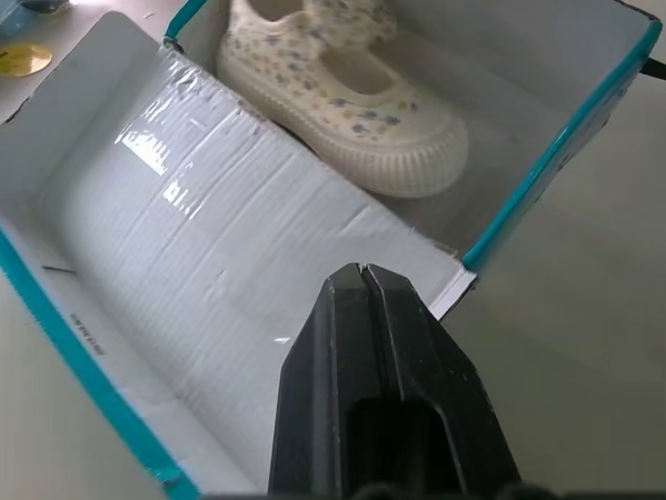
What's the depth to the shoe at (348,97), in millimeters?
210 millimeters
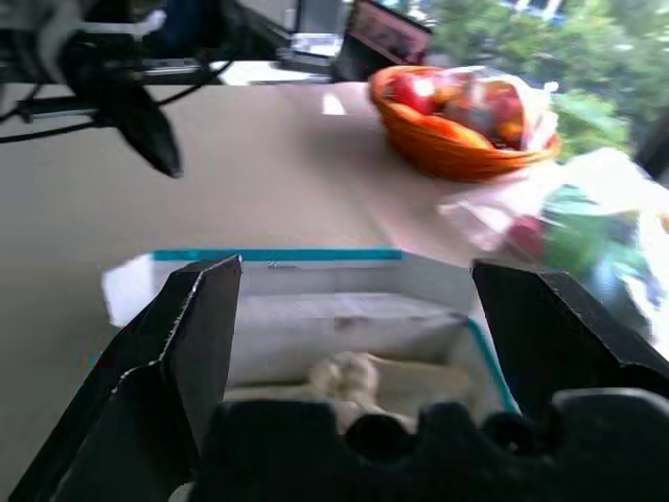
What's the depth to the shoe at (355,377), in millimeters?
228 millimeters
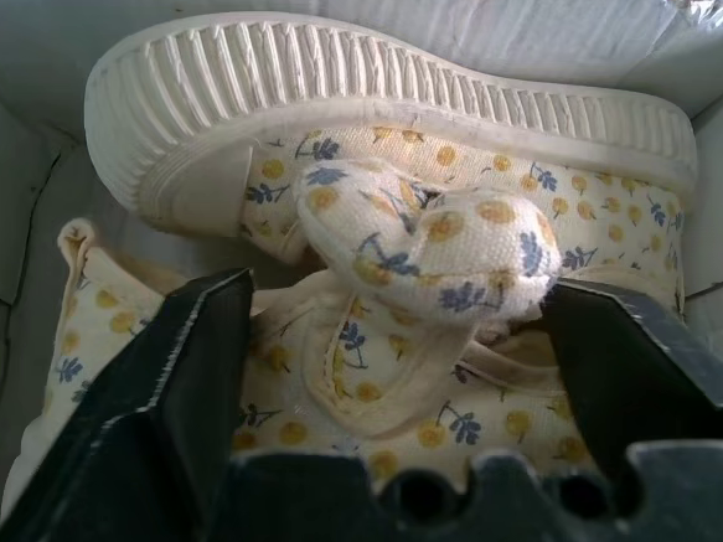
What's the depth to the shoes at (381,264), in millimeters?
75 millimeters
